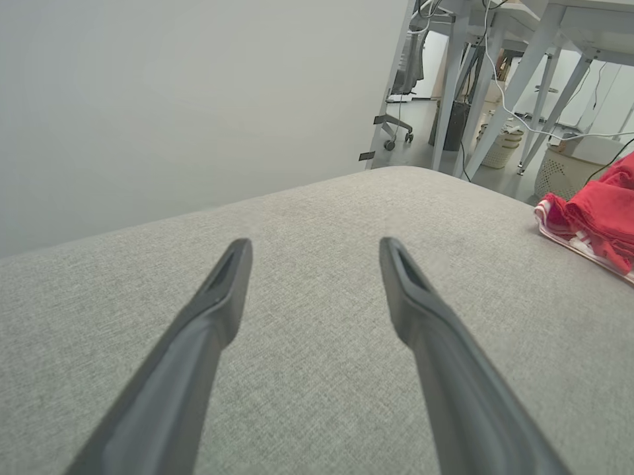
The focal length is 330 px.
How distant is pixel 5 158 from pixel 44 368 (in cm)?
34.6

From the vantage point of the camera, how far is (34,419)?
0.120m

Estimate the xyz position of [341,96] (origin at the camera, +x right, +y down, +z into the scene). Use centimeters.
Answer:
(5.1, -30.4, 68.5)

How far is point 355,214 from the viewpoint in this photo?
0.345 m

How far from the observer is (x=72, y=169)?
0.394 m

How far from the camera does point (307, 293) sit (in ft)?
0.709

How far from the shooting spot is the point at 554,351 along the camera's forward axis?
214mm

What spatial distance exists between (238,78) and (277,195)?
247 millimetres

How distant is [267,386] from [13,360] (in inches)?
4.68

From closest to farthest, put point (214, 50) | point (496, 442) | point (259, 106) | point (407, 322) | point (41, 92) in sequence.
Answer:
point (496, 442)
point (407, 322)
point (41, 92)
point (214, 50)
point (259, 106)

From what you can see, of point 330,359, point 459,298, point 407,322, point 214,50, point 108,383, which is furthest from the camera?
point 214,50

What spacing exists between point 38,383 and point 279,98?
54.4 cm

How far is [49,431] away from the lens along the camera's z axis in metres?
0.118

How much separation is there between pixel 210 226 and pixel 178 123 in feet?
0.875

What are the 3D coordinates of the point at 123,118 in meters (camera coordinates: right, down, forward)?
(-0.260, -0.160, 0.409)

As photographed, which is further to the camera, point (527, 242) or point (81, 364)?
point (527, 242)

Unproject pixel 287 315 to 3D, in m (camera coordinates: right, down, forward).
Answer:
(-0.018, 0.047, 0.194)

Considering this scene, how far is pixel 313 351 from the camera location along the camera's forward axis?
175 millimetres

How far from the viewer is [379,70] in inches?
28.75

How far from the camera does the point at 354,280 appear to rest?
0.778ft

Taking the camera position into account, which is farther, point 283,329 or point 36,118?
point 36,118

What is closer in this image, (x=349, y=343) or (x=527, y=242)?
(x=349, y=343)

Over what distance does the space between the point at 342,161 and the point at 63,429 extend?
74.5cm
